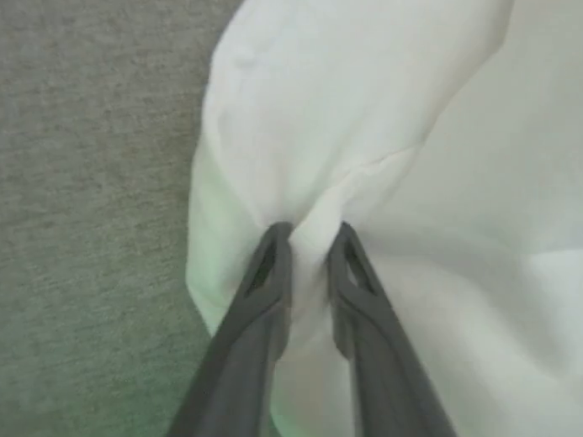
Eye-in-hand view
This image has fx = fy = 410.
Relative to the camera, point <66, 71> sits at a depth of 10 cm.
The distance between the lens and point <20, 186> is 10 cm.
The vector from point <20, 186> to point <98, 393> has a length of 5 cm.
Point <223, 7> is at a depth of 10 cm.
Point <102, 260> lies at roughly 10 cm from the camera.
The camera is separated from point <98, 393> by 10 cm.
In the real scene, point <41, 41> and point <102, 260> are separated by 5 cm, point to point.
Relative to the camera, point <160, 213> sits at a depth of 10 cm.
